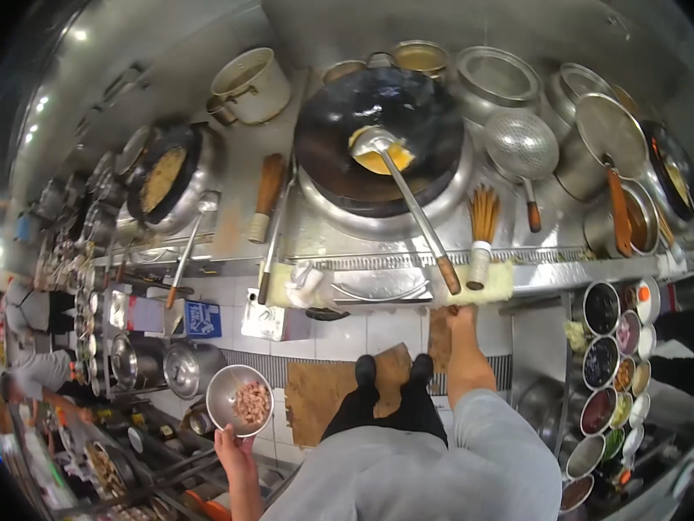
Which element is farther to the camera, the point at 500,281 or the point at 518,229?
the point at 518,229

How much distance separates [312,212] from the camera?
82.5 centimetres

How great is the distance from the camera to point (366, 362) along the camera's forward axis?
144.9 centimetres

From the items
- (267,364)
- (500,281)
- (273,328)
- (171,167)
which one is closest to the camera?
(500,281)

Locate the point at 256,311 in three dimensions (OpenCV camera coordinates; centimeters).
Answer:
(-45.7, 25.3, 126.8)

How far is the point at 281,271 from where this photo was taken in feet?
2.51

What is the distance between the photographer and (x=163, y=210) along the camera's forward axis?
0.96 metres

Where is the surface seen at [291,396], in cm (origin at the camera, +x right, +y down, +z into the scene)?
(-37.1, 87.9, 154.9)

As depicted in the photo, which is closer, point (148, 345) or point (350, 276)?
point (350, 276)

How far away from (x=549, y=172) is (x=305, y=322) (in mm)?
1370

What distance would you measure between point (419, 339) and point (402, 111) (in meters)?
1.19

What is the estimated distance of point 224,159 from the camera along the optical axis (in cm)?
104.1

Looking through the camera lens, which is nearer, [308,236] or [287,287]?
[287,287]

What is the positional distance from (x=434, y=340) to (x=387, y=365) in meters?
0.29

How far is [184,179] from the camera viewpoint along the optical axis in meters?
0.95

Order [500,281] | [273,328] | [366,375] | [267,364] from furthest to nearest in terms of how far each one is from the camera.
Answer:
1. [267,364]
2. [366,375]
3. [273,328]
4. [500,281]

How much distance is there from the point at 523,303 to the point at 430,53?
3.666 feet

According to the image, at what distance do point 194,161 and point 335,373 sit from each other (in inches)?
53.31

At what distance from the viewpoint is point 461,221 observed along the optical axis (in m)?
0.72

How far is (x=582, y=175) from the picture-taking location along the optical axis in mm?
583

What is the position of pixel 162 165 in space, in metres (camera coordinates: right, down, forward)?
(-0.905, -0.458, 1.008)

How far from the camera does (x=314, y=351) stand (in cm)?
156.3

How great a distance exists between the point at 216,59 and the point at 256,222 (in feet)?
3.35
